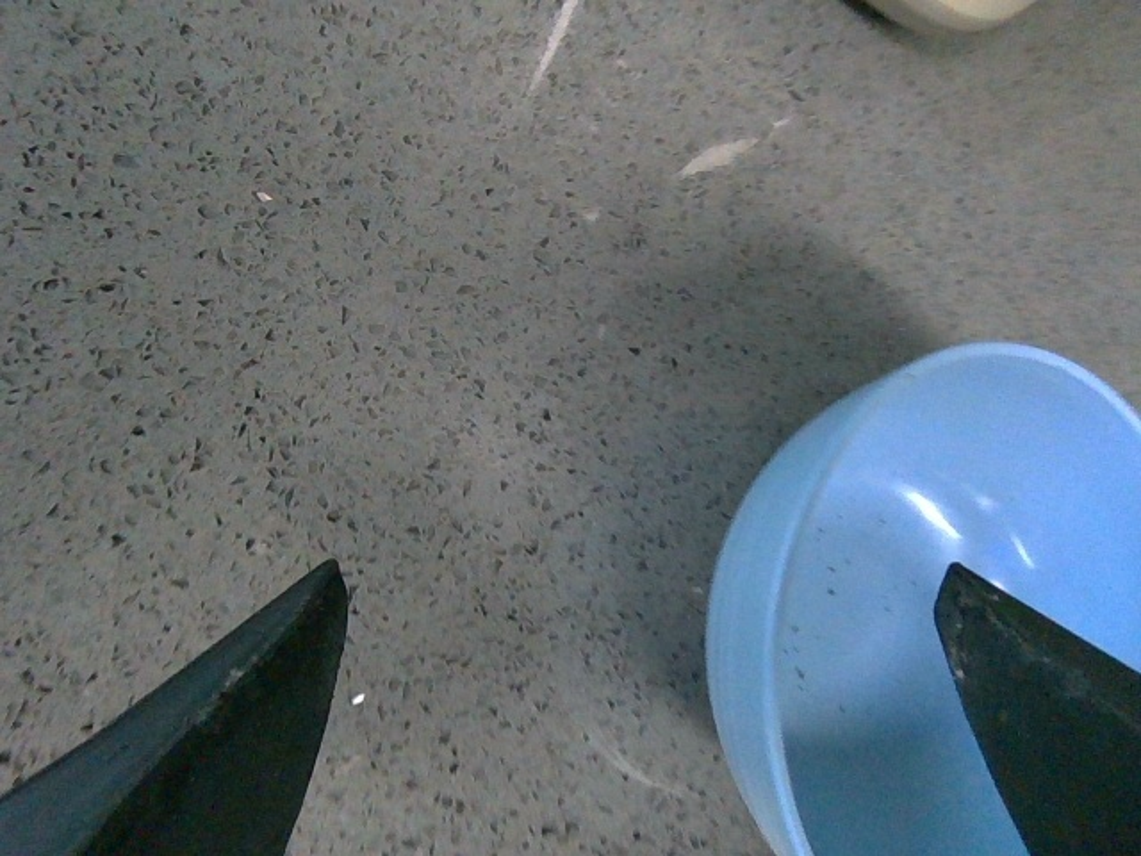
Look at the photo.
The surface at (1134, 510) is five centimetres above the countertop.
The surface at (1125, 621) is four centimetres above the countertop.
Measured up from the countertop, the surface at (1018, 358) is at six centimetres.
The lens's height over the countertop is sixteen centimetres.
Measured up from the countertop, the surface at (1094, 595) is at three centimetres.
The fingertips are six centimetres off the countertop.
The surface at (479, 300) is zero centimetres above the countertop.
